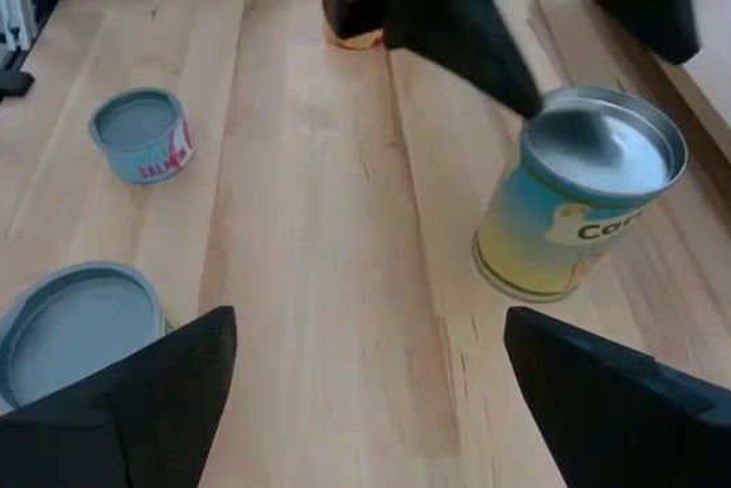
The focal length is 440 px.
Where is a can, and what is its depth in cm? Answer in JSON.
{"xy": [603, 151], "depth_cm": 18.9}
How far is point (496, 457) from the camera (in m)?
0.211
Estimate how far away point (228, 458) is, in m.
0.214
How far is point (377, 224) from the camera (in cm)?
28.8
